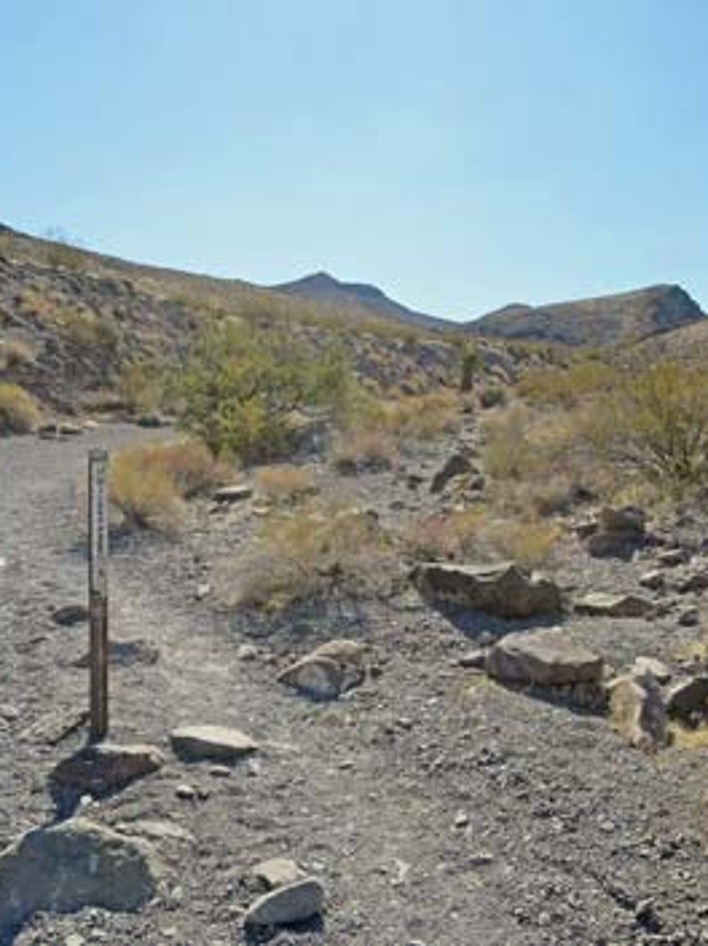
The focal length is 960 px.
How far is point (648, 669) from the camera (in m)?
6.012
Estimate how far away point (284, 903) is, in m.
3.736
